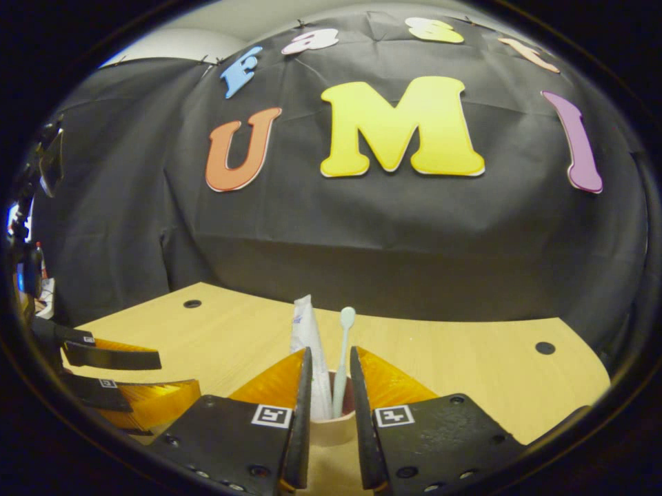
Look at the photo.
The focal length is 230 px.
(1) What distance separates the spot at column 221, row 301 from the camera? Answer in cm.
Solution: around 55.4 cm
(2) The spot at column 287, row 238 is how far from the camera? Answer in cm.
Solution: around 54.6 cm
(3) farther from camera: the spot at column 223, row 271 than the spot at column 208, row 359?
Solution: yes
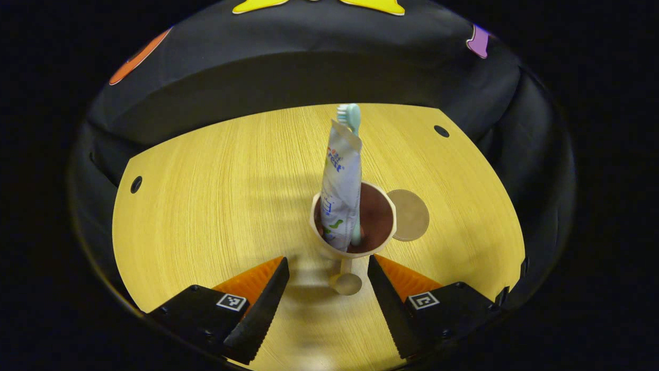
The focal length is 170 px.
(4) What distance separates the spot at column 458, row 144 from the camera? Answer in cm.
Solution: around 39.8 cm
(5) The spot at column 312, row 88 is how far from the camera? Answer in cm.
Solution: around 37.8 cm
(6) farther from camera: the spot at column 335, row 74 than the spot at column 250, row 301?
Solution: yes
